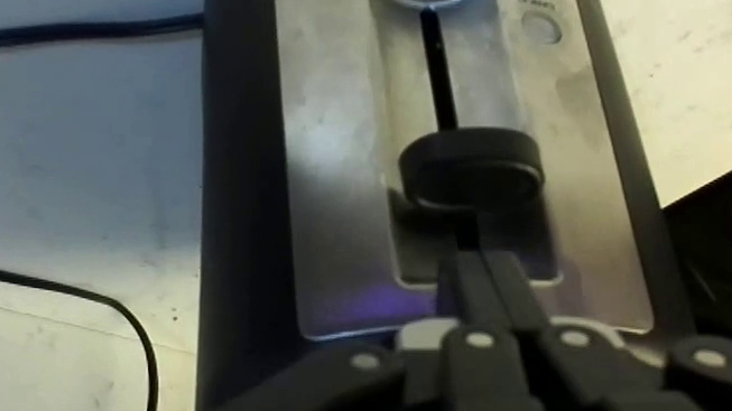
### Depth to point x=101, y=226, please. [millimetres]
Estimated at 464 millimeters.

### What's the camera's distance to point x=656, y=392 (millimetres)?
Depth: 106 millimeters.

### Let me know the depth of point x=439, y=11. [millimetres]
Roughly 263 millimeters.

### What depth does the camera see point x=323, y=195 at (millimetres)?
I'd say 223 millimeters.

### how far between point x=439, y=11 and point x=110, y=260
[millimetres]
Looks like 307 millimeters.

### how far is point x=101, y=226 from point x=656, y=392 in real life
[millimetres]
I'd say 405 millimeters.

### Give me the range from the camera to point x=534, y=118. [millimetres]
Depth: 236 millimeters.

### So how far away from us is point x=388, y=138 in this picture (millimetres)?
232 millimeters from the camera.

